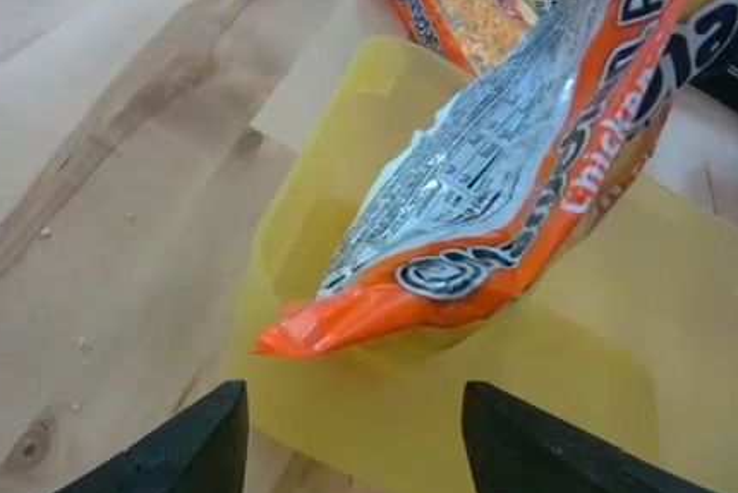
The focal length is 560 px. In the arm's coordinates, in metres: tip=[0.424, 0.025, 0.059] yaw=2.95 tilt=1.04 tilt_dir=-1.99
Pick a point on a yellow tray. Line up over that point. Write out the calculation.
Yellow tray: at (670, 342)
Where the gripper would land: (358, 404)
Error right in the image ≈ 0.192 m
Error up in the image ≈ 0.093 m
Image right, in the arm's axes = (cos(yaw), sin(yaw)) = (cos(2.95), sin(2.95)) = (-0.982, 0.190)
Image up, in the arm's axes = (-sin(yaw), cos(yaw)) = (-0.190, -0.982)
Move = error right × image right + error up × image up = 0.192 × (-0.982, 0.190) + 0.093 × (-0.190, -0.982) = (-0.206, -0.055) m
Goal = tip + move = (0.424, 0.025) + (-0.206, -0.055) = (0.218, -0.030) m
Distance to move = √((-0.206)² + (-0.055)²) = 0.213 m
Lined up already (within 0.02 m)? 0.213 ≥ 0.02, so no
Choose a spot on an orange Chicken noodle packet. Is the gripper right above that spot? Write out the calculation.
Orange Chicken noodle packet: at (483, 198)
Where the gripper would land: (358, 404)
Error right in the image ≈ 0.013 m
Error up in the image ≈ 0.030 m
Image right, in the arm's axes = (cos(yaw), sin(yaw)) = (cos(2.95), sin(2.95)) = (-0.982, 0.190)
Image up, in the arm's axes = (-sin(yaw), cos(yaw)) = (-0.190, -0.982)
Move = error right × image right + error up × image up = 0.013 × (-0.982, 0.190) + 0.030 × (-0.190, -0.982) = (-0.018, -0.027) m
Goal = tip + move = (0.424, 0.025) + (-0.018, -0.027) = (0.406, -0.002) m
Distance to move = √((-0.018)² + (-0.027)²) = 0.032 m
Lined up (within 0.02 m)? 0.032 ≥ 0.02, so no
